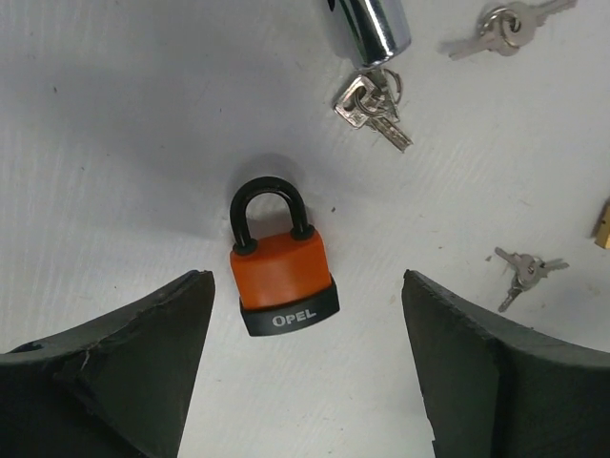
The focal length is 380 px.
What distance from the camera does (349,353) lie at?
0.755 ft

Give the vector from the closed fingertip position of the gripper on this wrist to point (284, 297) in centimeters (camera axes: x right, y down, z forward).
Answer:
(-0.9, 1.1, 1.7)

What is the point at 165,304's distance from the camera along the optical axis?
103 mm

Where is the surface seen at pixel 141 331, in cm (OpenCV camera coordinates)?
(-3.9, 2.3, 8.7)

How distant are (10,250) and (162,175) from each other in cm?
7.1

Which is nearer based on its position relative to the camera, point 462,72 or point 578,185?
point 462,72

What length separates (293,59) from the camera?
0.138m

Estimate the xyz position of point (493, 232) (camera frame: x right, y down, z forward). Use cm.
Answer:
(10.3, 0.0, 20.3)

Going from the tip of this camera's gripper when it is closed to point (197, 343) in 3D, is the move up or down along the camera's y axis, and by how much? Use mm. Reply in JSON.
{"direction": "down", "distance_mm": 21}

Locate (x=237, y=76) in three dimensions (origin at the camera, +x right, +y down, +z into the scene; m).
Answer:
(-0.025, -0.057, 0.137)

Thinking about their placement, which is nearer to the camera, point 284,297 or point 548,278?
point 284,297

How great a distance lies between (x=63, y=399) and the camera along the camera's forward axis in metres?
0.060

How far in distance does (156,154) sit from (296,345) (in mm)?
131

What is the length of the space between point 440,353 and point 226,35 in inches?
4.87

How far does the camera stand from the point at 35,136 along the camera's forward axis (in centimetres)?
13.3

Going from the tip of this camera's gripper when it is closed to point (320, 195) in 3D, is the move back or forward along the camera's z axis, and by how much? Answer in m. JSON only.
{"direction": "forward", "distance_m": 0.020}

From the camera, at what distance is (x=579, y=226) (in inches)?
8.49

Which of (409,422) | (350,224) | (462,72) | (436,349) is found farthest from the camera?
(409,422)

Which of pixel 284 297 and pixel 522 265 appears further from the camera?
pixel 522 265

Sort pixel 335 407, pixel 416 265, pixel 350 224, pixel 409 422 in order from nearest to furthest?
pixel 350 224
pixel 416 265
pixel 335 407
pixel 409 422

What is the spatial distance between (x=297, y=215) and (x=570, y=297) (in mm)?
208

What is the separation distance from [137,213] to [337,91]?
9.6 cm

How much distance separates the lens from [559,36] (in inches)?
6.08

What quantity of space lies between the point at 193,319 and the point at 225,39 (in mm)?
97

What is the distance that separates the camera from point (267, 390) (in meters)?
0.232

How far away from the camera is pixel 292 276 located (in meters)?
0.163

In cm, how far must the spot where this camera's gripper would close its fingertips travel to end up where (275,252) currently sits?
2.0
